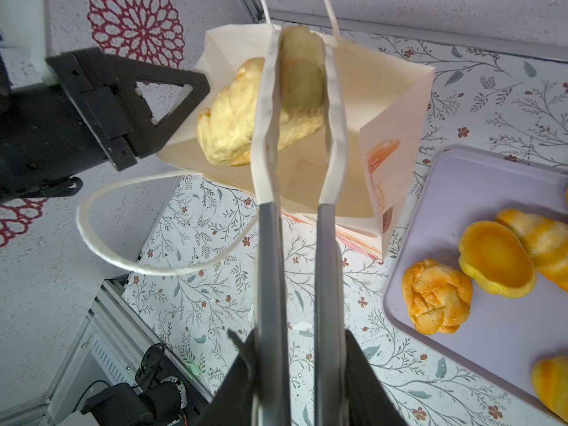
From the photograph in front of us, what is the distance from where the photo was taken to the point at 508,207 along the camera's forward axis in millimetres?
310

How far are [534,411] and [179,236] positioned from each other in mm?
626

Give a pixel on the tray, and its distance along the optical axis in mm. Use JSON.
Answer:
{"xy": [498, 343], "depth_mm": 290}

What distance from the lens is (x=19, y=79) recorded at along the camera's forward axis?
383 mm

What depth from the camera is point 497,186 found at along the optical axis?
319 millimetres

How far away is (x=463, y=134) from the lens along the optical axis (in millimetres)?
356

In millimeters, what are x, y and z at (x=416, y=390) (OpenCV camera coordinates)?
(184, 229, 319)

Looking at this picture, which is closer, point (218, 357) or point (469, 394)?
point (469, 394)

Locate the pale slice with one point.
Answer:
(301, 77)

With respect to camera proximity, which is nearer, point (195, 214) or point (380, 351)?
point (380, 351)

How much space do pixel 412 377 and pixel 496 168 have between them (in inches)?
12.01

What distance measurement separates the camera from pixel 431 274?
0.296 m

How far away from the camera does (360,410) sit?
0.208ft

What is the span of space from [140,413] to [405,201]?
1.578 feet

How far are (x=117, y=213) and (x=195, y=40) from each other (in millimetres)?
411

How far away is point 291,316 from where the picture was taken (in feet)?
1.348

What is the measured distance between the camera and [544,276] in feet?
0.909

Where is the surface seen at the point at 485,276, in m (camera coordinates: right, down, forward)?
(0.240, 0.071, 0.266)

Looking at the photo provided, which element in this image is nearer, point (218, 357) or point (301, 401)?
point (301, 401)
